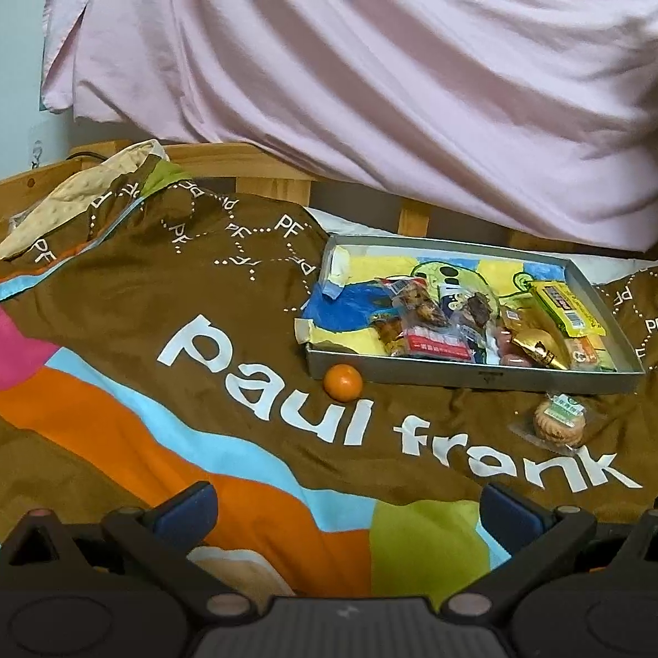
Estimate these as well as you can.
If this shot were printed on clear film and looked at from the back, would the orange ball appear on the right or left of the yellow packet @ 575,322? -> right
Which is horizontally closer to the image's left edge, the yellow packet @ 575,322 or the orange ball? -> the orange ball
